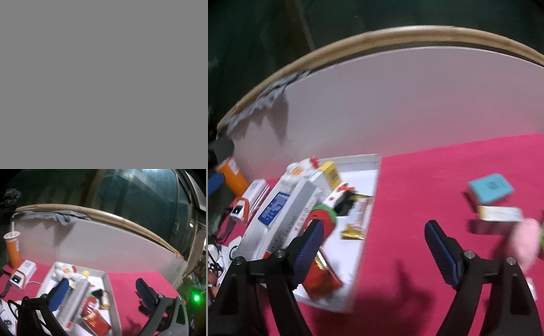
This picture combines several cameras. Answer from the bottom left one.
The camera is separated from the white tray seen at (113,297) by 26.0 centimetres.
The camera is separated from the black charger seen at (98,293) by 26.4 centimetres.
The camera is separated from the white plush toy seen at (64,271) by 26.3 centimetres.
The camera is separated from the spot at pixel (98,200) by 43.8 centimetres.
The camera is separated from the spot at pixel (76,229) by 30.4 centimetres.
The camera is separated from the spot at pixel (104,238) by 35.4 centimetres.
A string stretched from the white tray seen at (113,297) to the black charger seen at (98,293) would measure 5.8 centimetres.
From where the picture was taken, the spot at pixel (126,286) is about 38.0 centimetres away.
